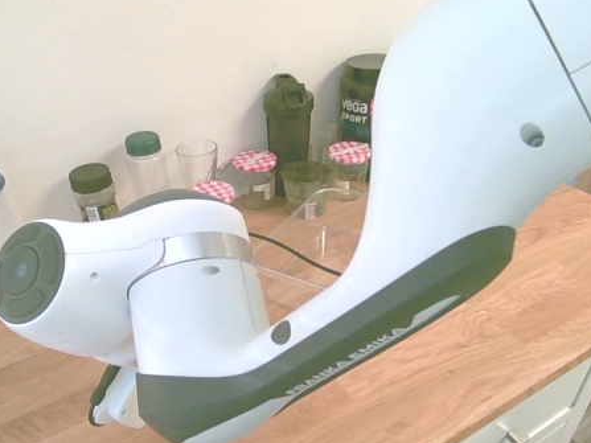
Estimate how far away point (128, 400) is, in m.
0.491
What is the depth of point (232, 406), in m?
0.306
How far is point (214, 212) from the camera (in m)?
0.363
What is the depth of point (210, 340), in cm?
32.3
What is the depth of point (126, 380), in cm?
48.9
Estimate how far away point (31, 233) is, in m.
0.346
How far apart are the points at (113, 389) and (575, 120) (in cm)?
41.5
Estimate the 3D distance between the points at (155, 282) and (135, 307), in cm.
2.8
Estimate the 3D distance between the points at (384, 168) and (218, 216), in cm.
14.6
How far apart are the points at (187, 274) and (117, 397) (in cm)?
20.3
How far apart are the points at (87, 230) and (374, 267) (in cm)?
19.3
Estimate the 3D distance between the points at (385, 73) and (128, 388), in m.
0.360
